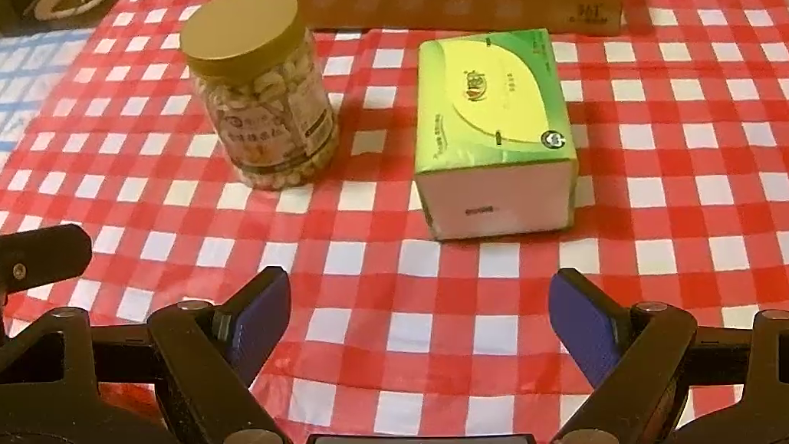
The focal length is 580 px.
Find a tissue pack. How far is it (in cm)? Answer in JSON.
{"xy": [495, 125], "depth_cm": 35.3}
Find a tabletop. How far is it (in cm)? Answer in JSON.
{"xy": [691, 148], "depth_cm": 42.2}
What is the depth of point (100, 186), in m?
0.483
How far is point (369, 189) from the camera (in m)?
0.444
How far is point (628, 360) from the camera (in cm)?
7.6
